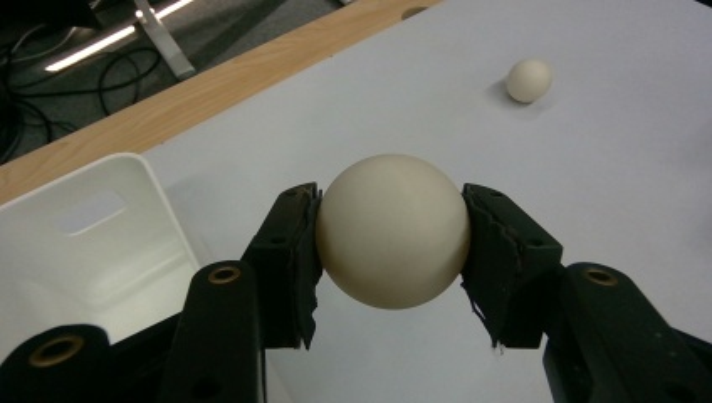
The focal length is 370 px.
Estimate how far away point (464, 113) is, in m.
0.356
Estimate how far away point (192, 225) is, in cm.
29.9
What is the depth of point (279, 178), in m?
0.322
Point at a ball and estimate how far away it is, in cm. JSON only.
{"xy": [529, 78], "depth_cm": 33.4}
